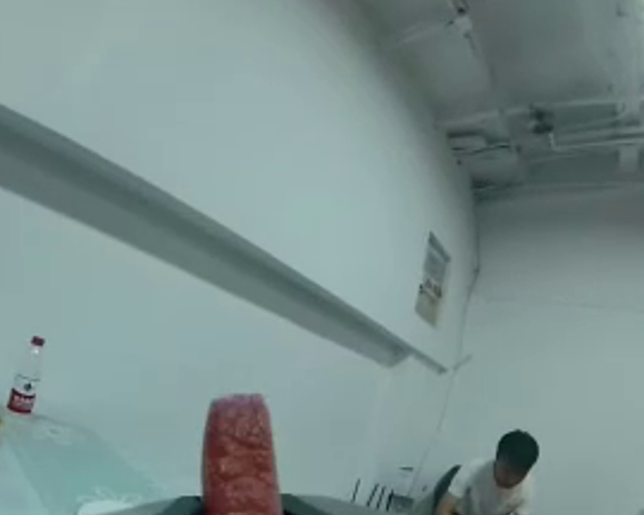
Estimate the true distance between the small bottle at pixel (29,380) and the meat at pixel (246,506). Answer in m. About 0.89 meters apart.
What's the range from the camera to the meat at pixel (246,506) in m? The camera is 0.08 meters from the meat at pixel (246,506).
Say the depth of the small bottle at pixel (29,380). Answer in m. The depth is 0.63 meters.
